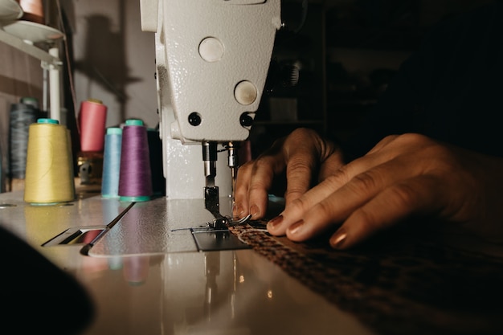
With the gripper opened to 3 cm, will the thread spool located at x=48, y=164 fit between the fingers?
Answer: No
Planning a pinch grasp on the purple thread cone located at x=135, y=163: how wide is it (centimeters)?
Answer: Somewhere near 4.4 cm.
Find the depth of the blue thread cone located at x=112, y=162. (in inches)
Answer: It's roughly 30.3 in from the lens.
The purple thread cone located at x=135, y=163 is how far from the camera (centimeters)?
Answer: About 69.3 cm.
